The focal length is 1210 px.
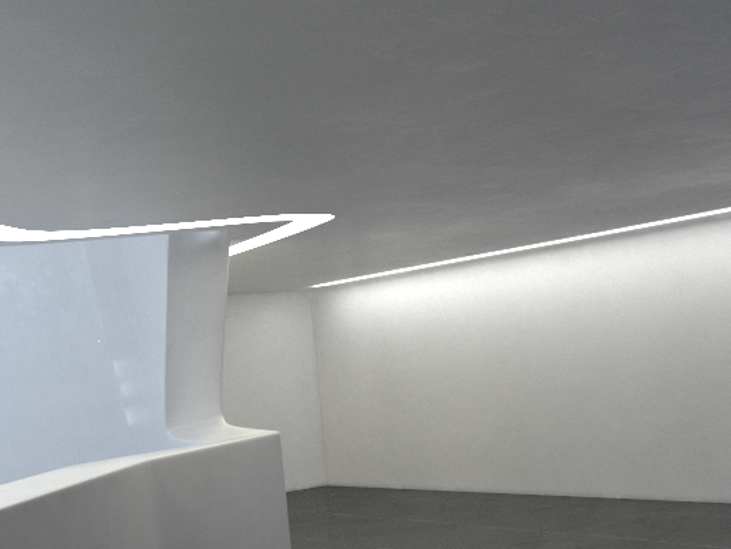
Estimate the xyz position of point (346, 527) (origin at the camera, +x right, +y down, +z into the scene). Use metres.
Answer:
(-0.27, 3.67, 17.29)

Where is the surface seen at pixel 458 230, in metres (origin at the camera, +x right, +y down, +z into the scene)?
(1.13, -0.52, 14.93)

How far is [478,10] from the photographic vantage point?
544 centimetres

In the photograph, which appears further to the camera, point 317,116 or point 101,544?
point 101,544

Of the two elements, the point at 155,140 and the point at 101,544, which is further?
the point at 101,544

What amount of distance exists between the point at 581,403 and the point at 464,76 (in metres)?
12.4

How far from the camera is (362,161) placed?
359 inches

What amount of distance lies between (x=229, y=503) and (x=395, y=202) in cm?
345

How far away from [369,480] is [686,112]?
48.9ft

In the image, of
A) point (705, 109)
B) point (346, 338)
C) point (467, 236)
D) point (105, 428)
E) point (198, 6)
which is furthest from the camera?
point (346, 338)

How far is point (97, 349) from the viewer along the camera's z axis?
16.9 m

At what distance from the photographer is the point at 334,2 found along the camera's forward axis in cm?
499

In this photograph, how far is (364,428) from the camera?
22.5m

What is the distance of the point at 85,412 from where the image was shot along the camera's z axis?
55.7ft

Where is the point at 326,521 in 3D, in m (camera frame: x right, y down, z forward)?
(-0.60, 3.76, 18.22)

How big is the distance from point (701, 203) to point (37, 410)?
9.62 meters

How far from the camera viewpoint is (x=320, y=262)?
57.8 feet

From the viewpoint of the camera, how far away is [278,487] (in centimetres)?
1279

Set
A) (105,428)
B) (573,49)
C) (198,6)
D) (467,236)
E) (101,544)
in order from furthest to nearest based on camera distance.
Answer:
(105,428) → (467,236) → (101,544) → (573,49) → (198,6)

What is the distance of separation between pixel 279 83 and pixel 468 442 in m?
14.8

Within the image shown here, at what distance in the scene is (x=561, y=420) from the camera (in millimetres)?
18732

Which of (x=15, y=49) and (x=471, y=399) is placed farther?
(x=471, y=399)

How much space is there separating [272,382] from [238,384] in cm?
77
